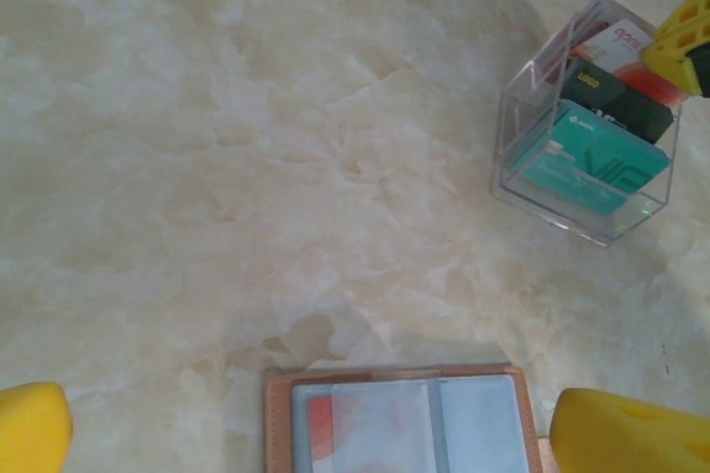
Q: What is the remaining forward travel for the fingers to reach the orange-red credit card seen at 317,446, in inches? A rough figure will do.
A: 4 inches
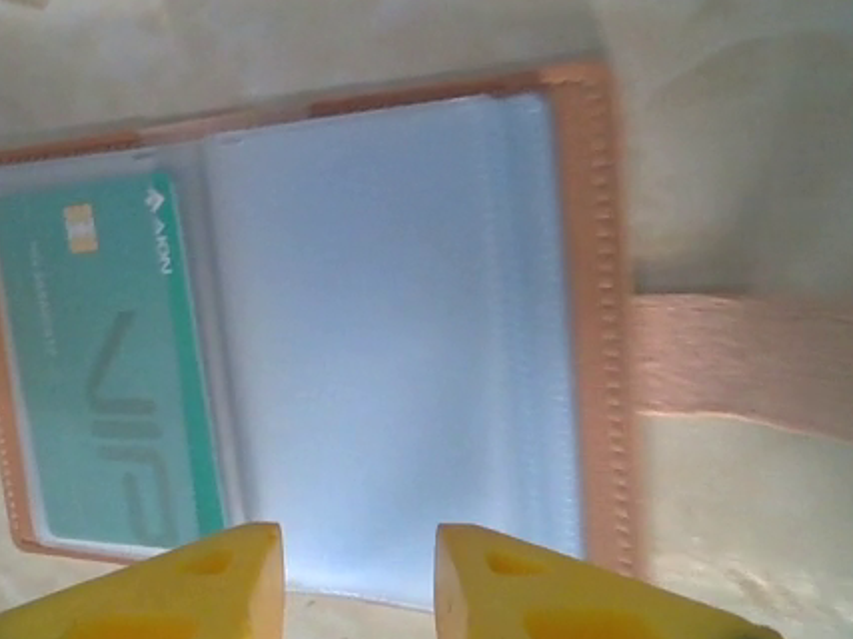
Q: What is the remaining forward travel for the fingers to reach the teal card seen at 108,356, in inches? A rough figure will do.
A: 3 inches
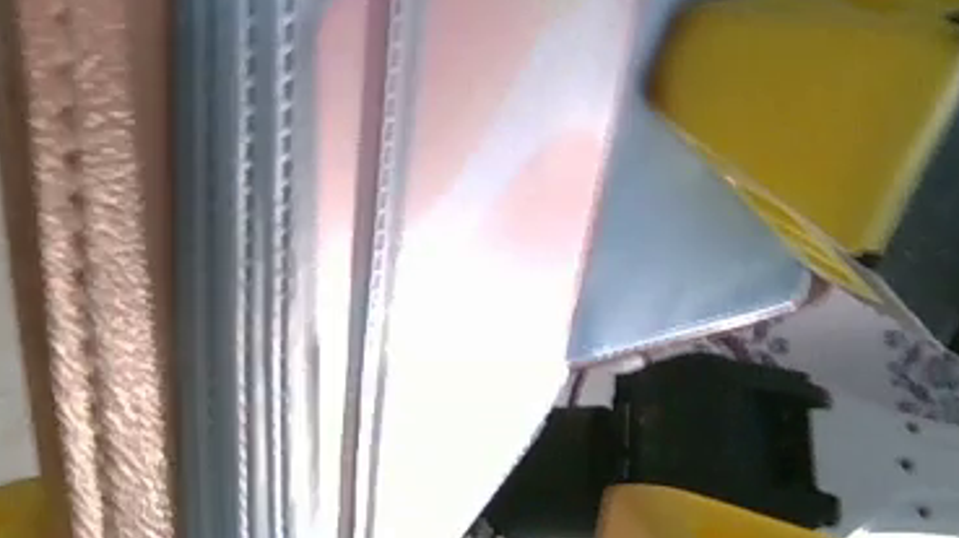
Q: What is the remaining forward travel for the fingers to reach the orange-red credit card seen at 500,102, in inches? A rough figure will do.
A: 1 inch
